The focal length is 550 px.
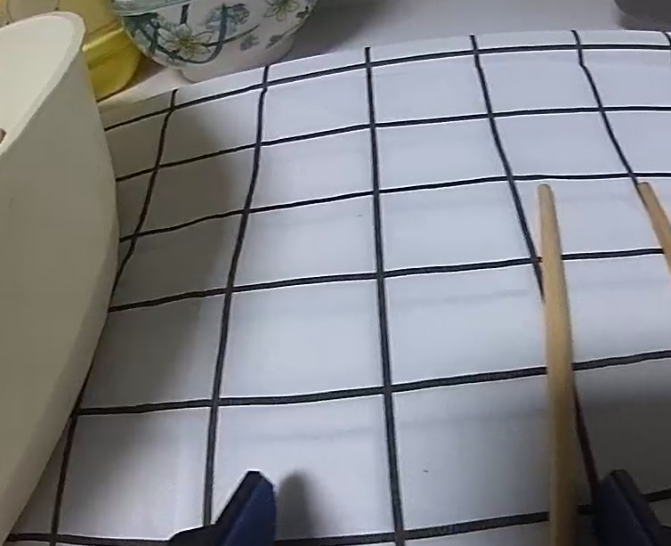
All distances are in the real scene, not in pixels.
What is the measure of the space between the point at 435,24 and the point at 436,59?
0.294 feet

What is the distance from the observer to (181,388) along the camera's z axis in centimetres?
15.1

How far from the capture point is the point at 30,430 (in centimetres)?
12.4

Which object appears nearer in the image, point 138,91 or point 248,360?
point 248,360

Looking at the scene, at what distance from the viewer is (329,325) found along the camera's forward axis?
0.157 metres

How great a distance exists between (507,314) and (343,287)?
0.163 feet

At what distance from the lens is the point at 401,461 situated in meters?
0.125

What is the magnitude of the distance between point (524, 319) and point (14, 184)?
13.6 centimetres

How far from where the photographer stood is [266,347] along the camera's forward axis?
6.13 inches

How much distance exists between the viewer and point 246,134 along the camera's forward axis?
0.228 meters

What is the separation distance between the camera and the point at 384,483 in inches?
4.82

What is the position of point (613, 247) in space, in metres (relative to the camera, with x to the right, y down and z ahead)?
(0.087, -0.010, 0.157)

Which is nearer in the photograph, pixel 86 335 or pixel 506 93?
pixel 86 335

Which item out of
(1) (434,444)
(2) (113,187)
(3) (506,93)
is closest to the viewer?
(1) (434,444)

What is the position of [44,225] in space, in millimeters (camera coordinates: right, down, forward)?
(-74, -14, 123)

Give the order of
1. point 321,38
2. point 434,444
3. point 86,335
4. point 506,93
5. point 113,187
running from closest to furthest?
point 434,444, point 86,335, point 113,187, point 506,93, point 321,38

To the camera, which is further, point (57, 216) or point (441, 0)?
point (441, 0)

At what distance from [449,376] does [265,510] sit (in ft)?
0.198

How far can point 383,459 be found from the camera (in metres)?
0.127

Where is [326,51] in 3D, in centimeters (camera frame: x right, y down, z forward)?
(-0.9, -12.4, 29.1)

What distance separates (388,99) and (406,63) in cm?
2.3

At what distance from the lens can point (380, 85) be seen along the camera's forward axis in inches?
8.89

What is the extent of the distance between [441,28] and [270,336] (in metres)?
0.224
